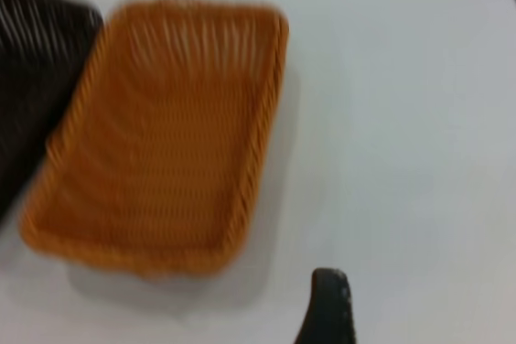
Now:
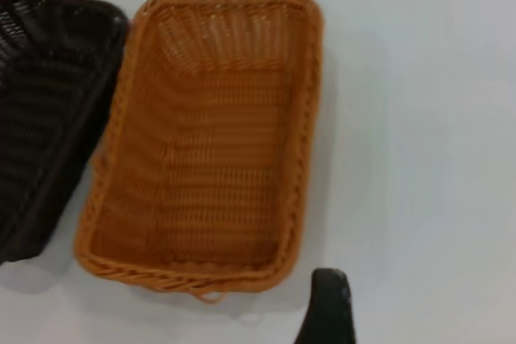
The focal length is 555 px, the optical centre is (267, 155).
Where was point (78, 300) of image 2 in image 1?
[17, 291]
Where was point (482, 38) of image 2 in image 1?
[436, 68]
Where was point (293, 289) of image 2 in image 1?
[241, 287]
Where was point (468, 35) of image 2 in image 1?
[423, 64]
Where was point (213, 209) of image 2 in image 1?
[167, 208]
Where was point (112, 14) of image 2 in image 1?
[86, 17]
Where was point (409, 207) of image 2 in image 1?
[360, 214]
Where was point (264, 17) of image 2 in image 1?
[234, 30]
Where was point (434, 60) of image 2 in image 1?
[390, 84]
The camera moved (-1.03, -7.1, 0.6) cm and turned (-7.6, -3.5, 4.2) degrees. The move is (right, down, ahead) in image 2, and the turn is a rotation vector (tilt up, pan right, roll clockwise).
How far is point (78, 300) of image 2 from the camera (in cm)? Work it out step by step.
Same point in image 1: (17, 291)
Lens distortion: small
Without the rotation = (17, 291) rotated by (7.6, 3.5, -4.2) degrees = (70, 228)
Parallax in y = 228 - 300 = -72 px
Pixels from centre = 228 - 155 = 73 px
Depth = (focal length * move down - pixels from centre * move ahead) / parallax = (555 * (-7.1) - 73 * 0.6) / (-72) = (-3940.5 - 43.8) / (-72) = -3984.3 / (-72) = 55.3 cm
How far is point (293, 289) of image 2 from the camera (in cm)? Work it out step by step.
Same point in image 1: (241, 287)
Lens distortion: small
Without the rotation = (241, 287) rotated by (7.6, 3.5, -4.2) degrees = (282, 211)
Parallax in y = 211 - 289 = -78 px
Pixels from centre = 211 - 155 = 56 px
Depth = (focal length * move down - pixels from centre * move ahead) / parallax = (555 * (-7.1) - 56 * 0.6) / (-78) = (-3940.5 - 33.6) / (-78) = -3974.1 / (-78) = 50.9 cm
